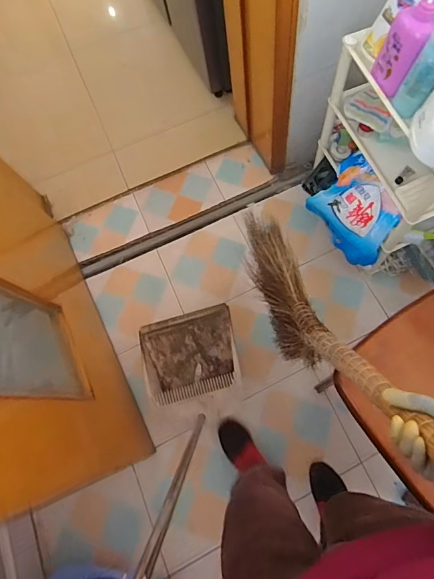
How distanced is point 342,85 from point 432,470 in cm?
86.7

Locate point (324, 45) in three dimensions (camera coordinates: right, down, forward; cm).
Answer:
(28.9, -66.2, 99.0)

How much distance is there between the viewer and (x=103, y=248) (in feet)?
4.849

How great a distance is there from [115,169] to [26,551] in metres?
1.152

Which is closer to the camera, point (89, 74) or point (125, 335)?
point (125, 335)

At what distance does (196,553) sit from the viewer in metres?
1.215

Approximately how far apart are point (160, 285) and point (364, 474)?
32.48 inches

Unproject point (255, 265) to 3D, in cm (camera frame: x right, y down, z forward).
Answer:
(10.5, -7.1, 107.3)

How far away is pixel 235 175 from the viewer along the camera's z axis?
57.50 inches

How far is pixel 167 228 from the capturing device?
1.463m

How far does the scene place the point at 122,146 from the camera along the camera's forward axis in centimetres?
152.9

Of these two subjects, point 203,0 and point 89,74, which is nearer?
point 203,0

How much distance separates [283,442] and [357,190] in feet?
2.527

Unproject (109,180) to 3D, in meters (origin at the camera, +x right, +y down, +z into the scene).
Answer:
(-0.390, -0.409, 1.491)

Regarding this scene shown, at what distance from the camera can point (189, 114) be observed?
155.8 centimetres

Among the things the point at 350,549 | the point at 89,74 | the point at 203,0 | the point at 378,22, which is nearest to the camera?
the point at 350,549

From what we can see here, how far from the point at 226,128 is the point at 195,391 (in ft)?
3.151

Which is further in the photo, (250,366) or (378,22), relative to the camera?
(250,366)

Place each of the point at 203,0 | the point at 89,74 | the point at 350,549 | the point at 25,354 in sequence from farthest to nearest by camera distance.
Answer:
the point at 89,74 → the point at 203,0 → the point at 25,354 → the point at 350,549

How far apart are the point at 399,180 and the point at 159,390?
0.838 meters

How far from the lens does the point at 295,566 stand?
556mm

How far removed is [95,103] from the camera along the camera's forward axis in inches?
62.67

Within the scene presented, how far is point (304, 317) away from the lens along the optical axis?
2.732 ft
